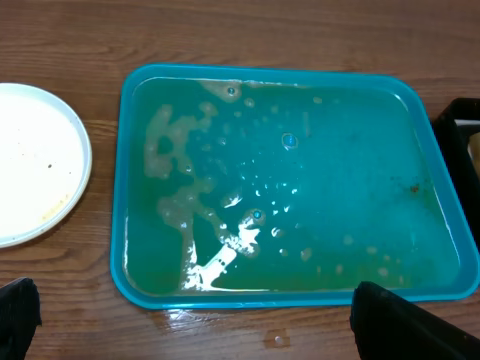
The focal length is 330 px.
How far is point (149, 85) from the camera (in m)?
0.427
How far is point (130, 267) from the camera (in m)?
0.335
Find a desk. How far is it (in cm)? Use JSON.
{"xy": [275, 29], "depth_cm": 50.2}
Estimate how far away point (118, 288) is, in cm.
31.4
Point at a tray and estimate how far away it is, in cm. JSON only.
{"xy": [128, 280], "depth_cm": 32.7}
